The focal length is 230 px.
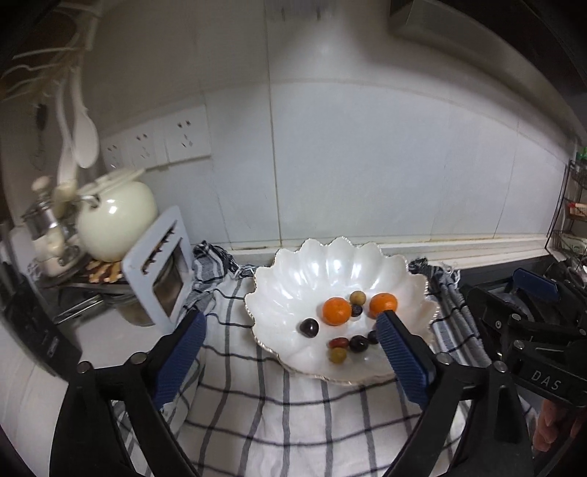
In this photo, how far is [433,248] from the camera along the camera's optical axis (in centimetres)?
44.8

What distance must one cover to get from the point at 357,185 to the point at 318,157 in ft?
0.292

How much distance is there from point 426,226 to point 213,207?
450 mm

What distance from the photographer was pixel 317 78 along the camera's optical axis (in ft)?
0.919

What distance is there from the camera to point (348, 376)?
0.815 feet

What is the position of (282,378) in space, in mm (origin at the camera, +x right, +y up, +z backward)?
(-12, -177, -273)

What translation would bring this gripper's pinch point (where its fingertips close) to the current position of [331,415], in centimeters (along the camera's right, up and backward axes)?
(5.1, -17.4, -9.3)

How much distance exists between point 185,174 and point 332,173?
0.881 feet

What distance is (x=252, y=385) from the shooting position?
10.45 inches

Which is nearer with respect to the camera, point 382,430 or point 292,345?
point 382,430

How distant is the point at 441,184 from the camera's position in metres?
0.377

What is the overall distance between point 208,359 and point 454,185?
0.565 metres

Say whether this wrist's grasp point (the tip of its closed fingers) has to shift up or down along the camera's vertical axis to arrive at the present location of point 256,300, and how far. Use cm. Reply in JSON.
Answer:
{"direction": "down", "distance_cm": 4.1}

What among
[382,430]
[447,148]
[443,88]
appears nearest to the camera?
[382,430]

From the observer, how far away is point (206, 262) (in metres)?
0.415

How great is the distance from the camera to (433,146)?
333 millimetres

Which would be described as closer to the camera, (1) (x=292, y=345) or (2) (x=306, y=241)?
(1) (x=292, y=345)

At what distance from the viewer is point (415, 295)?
324 mm

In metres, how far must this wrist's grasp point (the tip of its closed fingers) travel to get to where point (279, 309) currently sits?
0.227

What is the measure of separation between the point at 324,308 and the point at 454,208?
0.374m

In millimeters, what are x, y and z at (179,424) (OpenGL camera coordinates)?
(-147, -231, -203)

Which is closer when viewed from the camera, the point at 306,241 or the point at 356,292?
the point at 356,292

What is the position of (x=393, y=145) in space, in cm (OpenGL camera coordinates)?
(18.3, 18.5, -34.0)

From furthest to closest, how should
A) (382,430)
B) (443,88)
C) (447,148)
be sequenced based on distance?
(447,148) → (443,88) → (382,430)

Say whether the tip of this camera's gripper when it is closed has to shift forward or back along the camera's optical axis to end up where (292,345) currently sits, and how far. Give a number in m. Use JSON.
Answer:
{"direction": "forward", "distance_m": 0.171}

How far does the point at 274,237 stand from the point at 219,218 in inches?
4.60

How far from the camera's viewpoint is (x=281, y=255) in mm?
396
